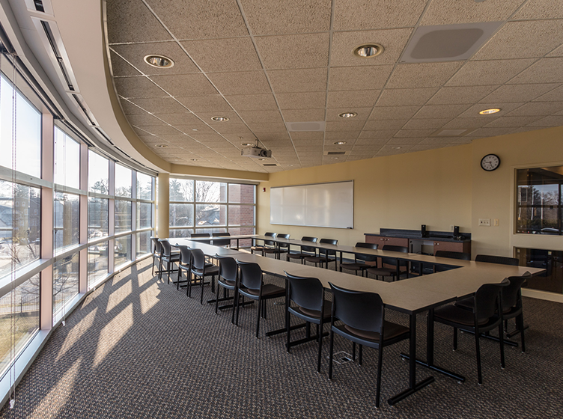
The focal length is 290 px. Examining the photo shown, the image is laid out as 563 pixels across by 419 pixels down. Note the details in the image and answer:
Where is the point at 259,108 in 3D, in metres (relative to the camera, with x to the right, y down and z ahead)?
(-0.32, -1.46, 4.26)

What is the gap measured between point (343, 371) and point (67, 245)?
14.0 feet

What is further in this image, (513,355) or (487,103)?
(487,103)

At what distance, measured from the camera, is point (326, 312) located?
298cm

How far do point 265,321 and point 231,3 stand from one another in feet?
11.7

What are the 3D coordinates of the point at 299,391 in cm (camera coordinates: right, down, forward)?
(15, 151, 242)

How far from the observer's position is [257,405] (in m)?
2.25

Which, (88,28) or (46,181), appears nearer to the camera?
(88,28)

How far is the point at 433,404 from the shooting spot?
7.46ft

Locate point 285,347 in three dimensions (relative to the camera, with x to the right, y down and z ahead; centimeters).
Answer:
(5, 153, 325)

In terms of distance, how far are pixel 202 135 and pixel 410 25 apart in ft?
14.3

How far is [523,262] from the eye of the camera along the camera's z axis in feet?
17.8

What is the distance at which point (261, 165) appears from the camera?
9672mm

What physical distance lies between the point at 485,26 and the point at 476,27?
0.07 meters

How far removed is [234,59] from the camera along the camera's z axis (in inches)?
112

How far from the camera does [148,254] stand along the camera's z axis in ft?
31.2

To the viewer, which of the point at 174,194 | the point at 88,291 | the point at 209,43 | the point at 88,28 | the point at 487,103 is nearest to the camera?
the point at 88,28

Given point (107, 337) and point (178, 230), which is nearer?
point (107, 337)

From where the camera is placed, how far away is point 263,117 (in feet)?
15.3

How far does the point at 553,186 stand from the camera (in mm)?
5090

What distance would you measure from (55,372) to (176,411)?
138 cm

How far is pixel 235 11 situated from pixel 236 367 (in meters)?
3.05

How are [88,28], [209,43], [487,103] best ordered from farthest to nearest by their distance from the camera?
[487,103]
[209,43]
[88,28]
